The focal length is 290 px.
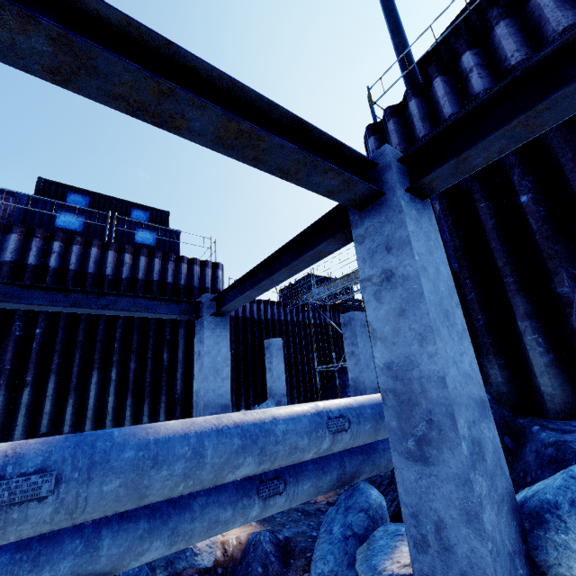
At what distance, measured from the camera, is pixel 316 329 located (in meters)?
20.1

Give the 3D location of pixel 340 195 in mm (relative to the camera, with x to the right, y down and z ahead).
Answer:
(503, -882, 2754)

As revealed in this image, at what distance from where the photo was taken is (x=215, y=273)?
12.3 metres

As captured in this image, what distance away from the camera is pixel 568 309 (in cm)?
343

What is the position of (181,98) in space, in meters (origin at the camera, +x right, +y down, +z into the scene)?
(-0.64, -1.14, 1.73)

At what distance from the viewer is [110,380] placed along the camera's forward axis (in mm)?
8945

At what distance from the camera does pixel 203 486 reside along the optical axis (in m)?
2.88

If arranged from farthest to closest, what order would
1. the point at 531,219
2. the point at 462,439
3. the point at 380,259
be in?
the point at 531,219, the point at 380,259, the point at 462,439

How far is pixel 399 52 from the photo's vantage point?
691 cm

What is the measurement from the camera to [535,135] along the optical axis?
2240 mm

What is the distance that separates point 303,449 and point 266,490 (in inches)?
30.1

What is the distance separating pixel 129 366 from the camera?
936 centimetres

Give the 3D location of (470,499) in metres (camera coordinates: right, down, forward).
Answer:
(1.21, 1.40, 1.92)

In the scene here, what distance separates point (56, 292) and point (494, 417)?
717cm

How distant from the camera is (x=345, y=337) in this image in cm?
962

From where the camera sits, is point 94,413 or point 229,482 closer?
point 229,482

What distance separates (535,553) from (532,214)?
369cm

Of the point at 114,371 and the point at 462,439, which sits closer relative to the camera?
the point at 462,439

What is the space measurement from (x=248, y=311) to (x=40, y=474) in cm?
1517

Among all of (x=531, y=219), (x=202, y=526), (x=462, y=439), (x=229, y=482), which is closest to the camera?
(x=462, y=439)

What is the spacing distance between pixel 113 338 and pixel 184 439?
8.03 metres

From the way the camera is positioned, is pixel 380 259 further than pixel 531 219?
No

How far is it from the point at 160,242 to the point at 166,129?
43.1 ft
